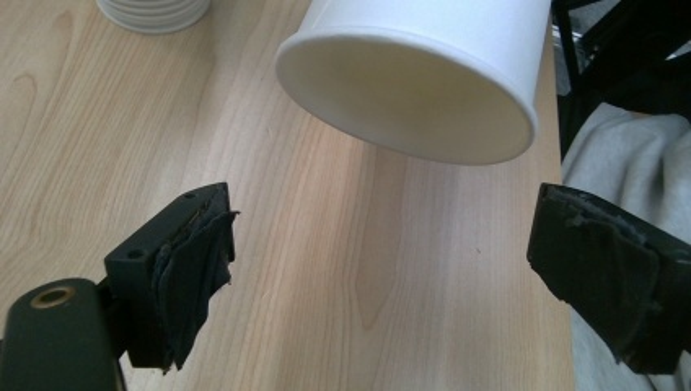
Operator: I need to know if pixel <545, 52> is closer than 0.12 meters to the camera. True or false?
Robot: false
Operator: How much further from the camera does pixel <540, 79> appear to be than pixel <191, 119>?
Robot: 0.070 meters
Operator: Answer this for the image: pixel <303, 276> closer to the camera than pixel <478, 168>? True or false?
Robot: true
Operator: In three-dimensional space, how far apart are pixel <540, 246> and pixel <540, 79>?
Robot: 0.256 meters
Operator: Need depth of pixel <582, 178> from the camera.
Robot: 0.278 meters
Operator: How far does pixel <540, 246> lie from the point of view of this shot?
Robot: 0.080 meters
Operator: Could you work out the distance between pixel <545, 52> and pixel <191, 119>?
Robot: 0.287 meters
